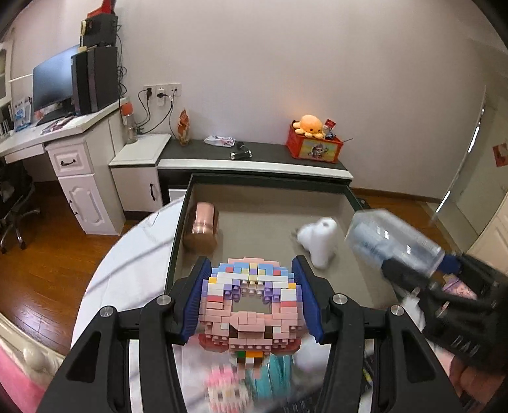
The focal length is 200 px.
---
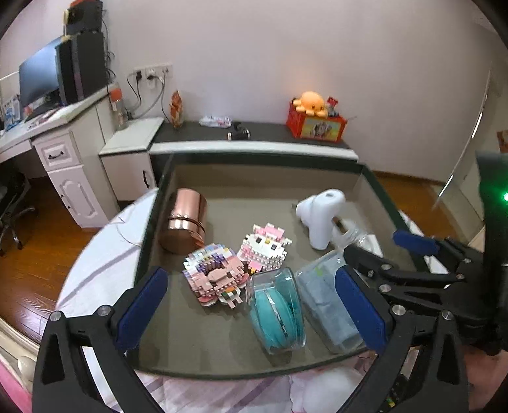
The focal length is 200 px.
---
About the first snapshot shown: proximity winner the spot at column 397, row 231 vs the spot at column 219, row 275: The spot at column 219, row 275
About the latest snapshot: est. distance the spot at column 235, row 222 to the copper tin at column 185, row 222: 2.9in
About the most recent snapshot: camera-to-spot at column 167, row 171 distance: 8.3in
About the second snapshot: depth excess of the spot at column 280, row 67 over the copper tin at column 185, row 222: 32.4in
